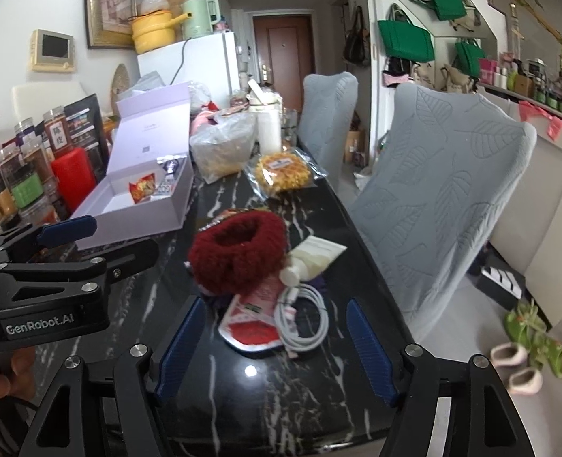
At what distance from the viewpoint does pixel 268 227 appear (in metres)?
0.25

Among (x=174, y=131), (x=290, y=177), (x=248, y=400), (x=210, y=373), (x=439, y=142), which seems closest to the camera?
(x=248, y=400)

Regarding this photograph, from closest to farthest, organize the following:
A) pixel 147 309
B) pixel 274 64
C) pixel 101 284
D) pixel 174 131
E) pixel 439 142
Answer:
1. pixel 101 284
2. pixel 147 309
3. pixel 439 142
4. pixel 174 131
5. pixel 274 64

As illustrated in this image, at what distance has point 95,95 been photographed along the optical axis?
1.491 feet

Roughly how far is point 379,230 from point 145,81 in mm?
872

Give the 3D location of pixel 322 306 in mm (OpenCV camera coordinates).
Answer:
(40, 76, 233)

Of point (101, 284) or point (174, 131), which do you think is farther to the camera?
point (174, 131)

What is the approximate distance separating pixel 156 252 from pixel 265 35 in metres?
4.22

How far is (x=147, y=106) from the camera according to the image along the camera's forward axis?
1.910 ft

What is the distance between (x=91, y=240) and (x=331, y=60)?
11.843 ft

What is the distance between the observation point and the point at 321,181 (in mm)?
473

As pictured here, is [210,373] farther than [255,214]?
No

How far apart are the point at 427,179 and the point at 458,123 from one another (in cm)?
15.0

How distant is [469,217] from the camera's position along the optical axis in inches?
13.68

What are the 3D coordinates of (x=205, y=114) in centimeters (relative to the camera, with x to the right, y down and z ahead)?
(-25.1, -38.3, 74.5)

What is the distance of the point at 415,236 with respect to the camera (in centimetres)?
47.3

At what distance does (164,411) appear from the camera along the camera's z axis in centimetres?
15.3

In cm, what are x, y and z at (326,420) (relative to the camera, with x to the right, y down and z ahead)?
(3.6, 14.8, 14.9)

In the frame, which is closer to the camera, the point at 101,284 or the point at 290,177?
the point at 101,284

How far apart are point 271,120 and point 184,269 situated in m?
0.34

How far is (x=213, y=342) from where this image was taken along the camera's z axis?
0.21 metres

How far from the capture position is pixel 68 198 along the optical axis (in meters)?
0.42

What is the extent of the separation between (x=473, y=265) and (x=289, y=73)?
3.71 metres
